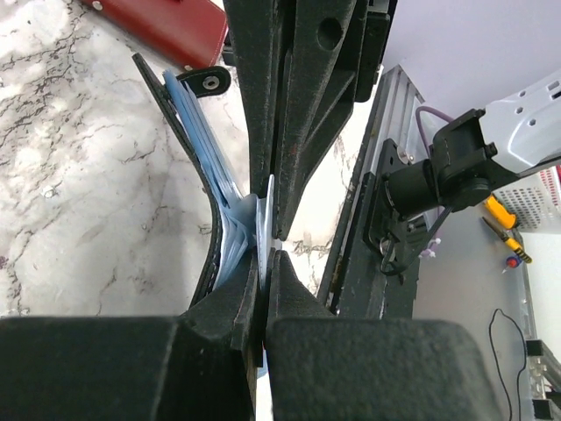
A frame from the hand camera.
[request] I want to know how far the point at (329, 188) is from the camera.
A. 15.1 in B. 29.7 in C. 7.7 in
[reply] A.
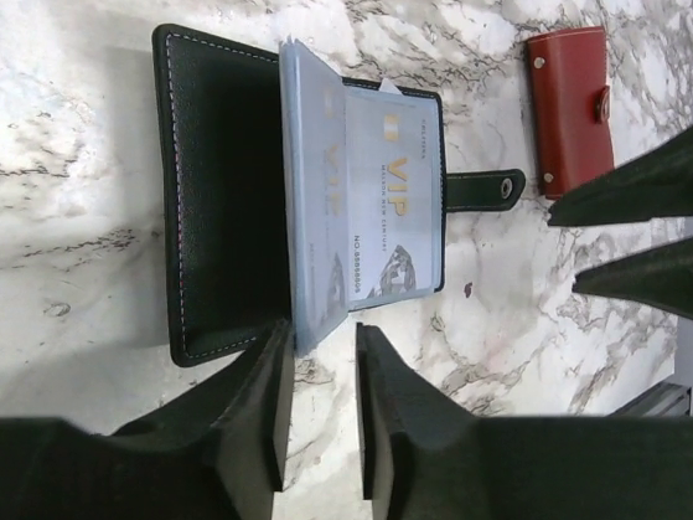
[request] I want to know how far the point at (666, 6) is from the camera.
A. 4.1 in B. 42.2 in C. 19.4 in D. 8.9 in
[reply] C.
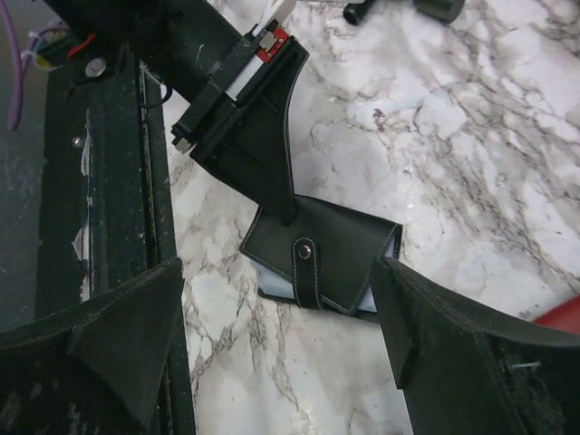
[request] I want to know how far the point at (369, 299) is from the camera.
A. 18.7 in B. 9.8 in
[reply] B.
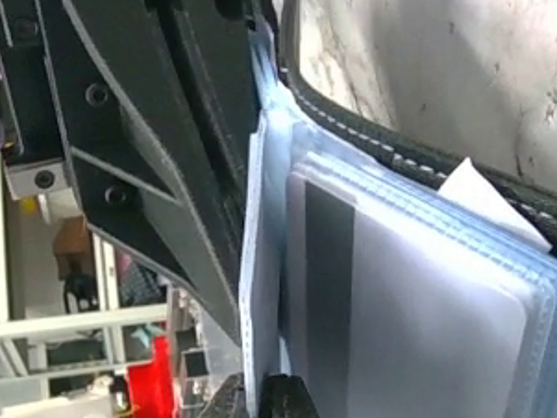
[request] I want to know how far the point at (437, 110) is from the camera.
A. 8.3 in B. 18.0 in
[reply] A.
